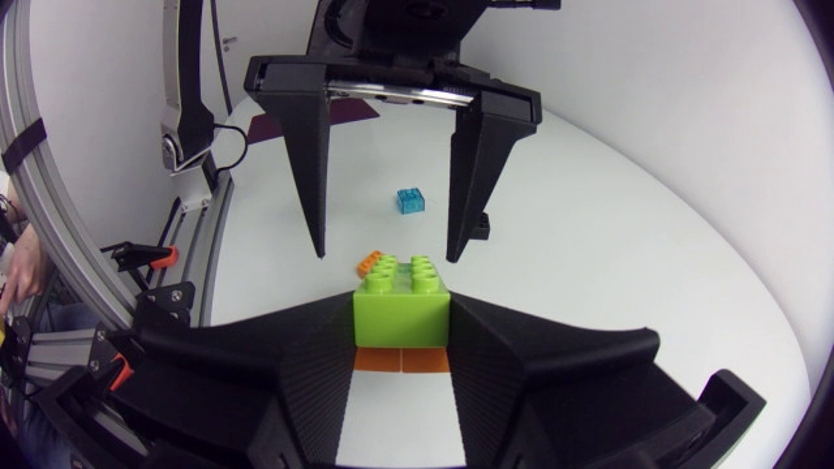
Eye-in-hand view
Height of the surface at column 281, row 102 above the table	8.6 in.
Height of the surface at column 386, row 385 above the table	0.0 in.
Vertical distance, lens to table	9.8 in.
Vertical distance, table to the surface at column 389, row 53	9.2 in.
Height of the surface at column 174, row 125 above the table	6.6 in.
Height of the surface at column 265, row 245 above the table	0.0 in.
